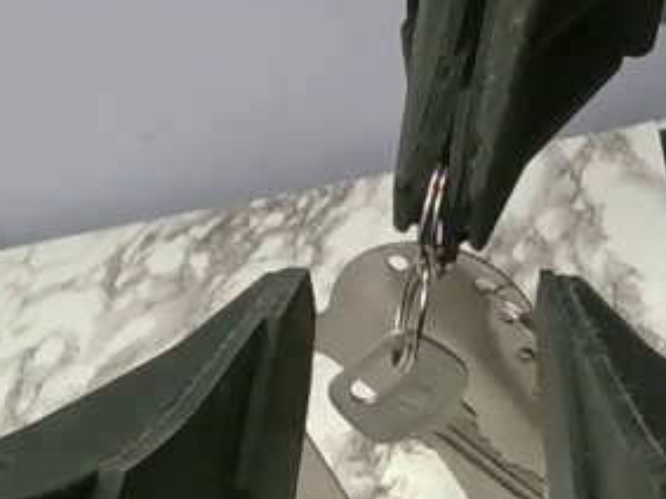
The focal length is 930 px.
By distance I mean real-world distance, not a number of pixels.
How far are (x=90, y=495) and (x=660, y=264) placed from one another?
57.5 cm

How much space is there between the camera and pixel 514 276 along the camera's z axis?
2.099ft

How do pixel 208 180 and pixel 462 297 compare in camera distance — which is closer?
pixel 462 297

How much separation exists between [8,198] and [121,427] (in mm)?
931

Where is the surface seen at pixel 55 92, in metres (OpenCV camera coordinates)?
(-0.253, -0.146, 0.883)

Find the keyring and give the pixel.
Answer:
[436,222]

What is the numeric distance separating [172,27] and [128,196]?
0.634 ft

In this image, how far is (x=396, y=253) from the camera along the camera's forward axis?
0.169 m

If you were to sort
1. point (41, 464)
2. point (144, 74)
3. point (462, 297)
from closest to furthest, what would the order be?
1. point (41, 464)
2. point (462, 297)
3. point (144, 74)

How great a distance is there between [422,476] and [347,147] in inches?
15.74

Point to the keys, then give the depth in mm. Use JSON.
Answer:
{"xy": [391, 389], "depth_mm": 177}

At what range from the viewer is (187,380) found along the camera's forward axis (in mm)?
102

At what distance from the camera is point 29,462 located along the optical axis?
8.0 centimetres

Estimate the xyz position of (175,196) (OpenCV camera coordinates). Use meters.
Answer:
(-0.151, -0.053, 0.925)

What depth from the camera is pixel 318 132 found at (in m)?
0.851

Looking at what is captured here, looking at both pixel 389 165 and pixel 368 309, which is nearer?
pixel 368 309

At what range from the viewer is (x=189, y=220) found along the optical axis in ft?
2.895

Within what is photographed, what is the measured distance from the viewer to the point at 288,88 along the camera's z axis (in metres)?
0.832

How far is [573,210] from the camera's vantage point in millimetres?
681
